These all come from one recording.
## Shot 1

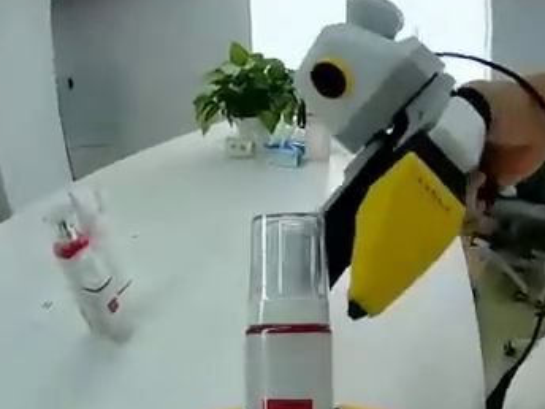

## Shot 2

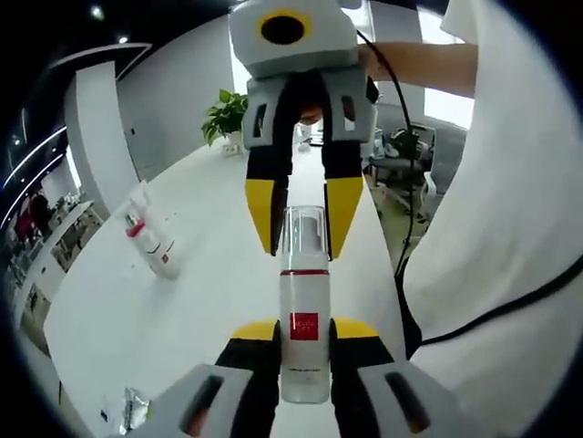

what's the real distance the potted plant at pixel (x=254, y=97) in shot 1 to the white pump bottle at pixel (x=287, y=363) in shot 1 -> Straight-line distance, the potted plant at pixel (x=254, y=97) in shot 1 to the white pump bottle at pixel (x=287, y=363) in shot 1: 993 millimetres.
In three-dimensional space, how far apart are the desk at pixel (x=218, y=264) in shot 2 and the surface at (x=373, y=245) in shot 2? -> The desk at pixel (x=218, y=264) in shot 2 and the surface at (x=373, y=245) in shot 2 are 304 millimetres apart.
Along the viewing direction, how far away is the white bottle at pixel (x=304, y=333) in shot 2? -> The depth of the white bottle at pixel (x=304, y=333) in shot 2 is 90 millimetres.
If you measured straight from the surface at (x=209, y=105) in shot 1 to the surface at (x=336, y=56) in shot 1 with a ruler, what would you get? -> Straight-line distance, the surface at (x=209, y=105) in shot 1 to the surface at (x=336, y=56) in shot 1: 986 millimetres.
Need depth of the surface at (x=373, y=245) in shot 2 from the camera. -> The estimated depth of the surface at (x=373, y=245) in shot 2 from the camera is 358 millimetres.
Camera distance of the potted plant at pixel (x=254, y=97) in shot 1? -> Relative to the camera, the potted plant at pixel (x=254, y=97) in shot 1 sits at a depth of 1006 millimetres.
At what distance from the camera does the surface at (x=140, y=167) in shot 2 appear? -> As far as I can tell, the surface at (x=140, y=167) in shot 2 is 2428 millimetres from the camera.
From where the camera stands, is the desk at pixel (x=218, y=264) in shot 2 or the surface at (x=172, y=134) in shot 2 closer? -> Comparing how far the desk at pixel (x=218, y=264) in shot 2 and the surface at (x=172, y=134) in shot 2 are from the camera, the nearer is the desk at pixel (x=218, y=264) in shot 2.
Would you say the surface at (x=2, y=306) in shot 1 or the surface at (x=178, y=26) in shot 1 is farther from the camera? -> Between the surface at (x=178, y=26) in shot 1 and the surface at (x=2, y=306) in shot 1, the one that lies farther from the camera is the surface at (x=178, y=26) in shot 1.
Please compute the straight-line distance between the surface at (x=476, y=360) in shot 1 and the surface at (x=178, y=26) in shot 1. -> The actual distance between the surface at (x=476, y=360) in shot 1 and the surface at (x=178, y=26) in shot 1 is close to 2928 millimetres.
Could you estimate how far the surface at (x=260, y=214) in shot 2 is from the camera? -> As far as I can tell, the surface at (x=260, y=214) in shot 2 is 115 millimetres from the camera.
